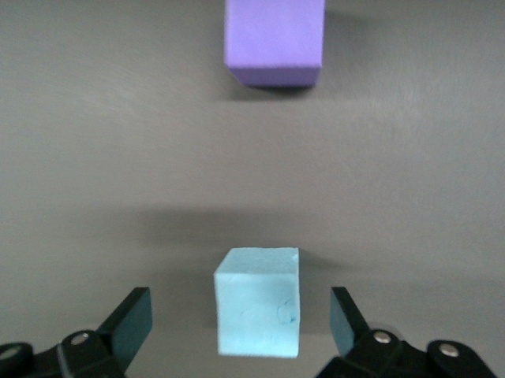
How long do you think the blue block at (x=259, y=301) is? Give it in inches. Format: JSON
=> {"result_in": 3.3}
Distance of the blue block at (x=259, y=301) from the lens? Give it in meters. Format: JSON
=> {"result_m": 0.195}
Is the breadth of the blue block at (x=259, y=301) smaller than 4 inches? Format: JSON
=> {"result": true}
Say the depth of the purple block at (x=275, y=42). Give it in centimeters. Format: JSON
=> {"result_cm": 18.9}
